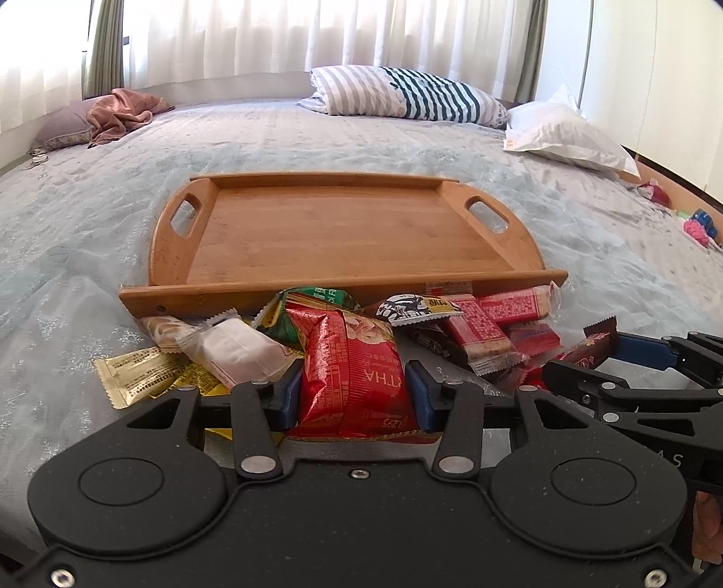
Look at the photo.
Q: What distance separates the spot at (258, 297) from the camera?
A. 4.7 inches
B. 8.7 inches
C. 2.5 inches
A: B
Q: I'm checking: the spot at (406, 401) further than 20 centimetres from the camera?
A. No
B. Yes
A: A
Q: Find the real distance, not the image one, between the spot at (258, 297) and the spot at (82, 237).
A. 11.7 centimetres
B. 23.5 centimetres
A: B
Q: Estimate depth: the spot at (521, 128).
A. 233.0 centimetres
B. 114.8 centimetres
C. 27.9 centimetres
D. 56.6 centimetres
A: B
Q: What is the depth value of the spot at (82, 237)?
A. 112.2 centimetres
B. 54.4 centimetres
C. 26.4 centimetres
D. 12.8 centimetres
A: C
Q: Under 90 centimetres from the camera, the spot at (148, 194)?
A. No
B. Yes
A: B
